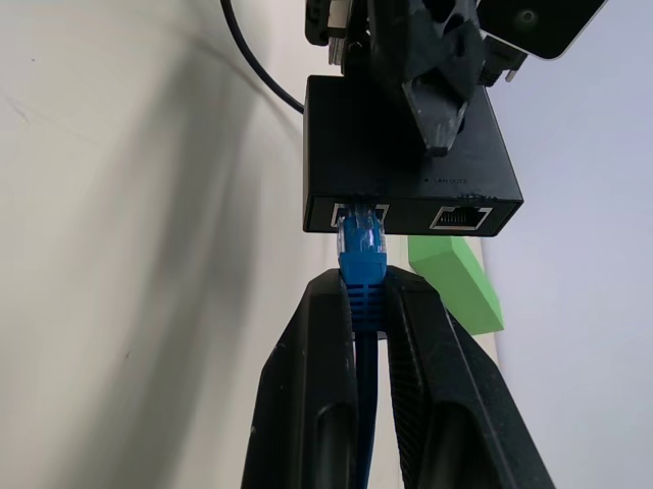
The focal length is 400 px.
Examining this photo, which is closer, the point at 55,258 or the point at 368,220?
the point at 368,220

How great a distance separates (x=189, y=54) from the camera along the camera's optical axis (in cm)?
21.0

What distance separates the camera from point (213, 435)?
156 mm

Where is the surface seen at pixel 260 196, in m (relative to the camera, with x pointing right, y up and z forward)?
(-0.035, 0.027, 0.231)

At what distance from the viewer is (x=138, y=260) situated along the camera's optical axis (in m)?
0.15

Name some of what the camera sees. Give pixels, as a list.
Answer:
- blue ethernet cable (359, 255)

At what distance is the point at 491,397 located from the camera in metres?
0.06

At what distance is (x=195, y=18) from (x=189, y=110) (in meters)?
0.06

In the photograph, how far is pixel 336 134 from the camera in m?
0.10

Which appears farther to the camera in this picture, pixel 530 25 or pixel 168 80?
pixel 168 80

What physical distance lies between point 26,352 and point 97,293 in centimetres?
2.7

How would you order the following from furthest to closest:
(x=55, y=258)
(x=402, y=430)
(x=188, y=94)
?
(x=188, y=94)
(x=55, y=258)
(x=402, y=430)

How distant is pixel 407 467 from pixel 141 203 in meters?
0.14

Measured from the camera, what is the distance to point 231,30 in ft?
0.78

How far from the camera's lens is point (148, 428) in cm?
13.4

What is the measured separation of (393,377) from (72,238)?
0.371 feet

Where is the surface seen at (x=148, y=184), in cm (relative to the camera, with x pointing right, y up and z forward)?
(-7.1, 2.4, 16.5)

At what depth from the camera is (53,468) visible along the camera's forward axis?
4.27 inches
